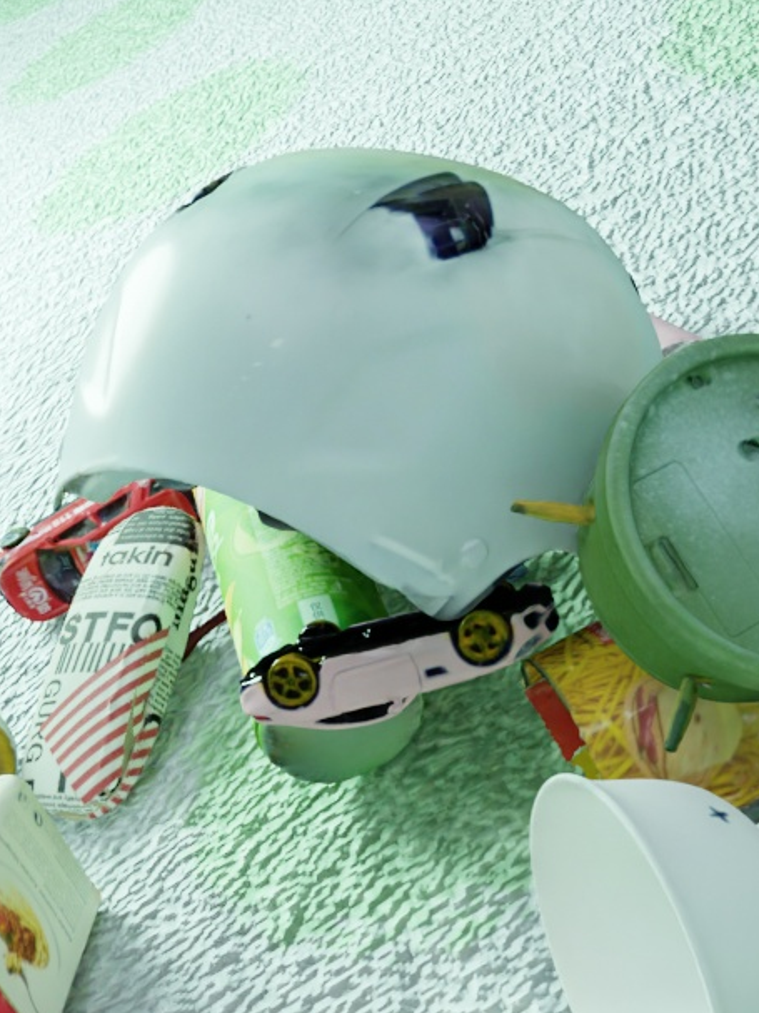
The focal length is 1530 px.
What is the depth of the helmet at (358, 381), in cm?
59.1
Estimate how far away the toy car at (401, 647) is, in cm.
56.3
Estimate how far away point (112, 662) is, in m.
0.705
